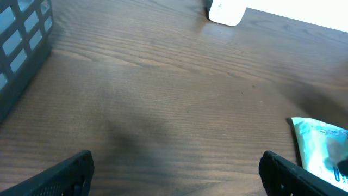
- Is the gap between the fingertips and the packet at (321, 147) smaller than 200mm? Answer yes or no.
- no
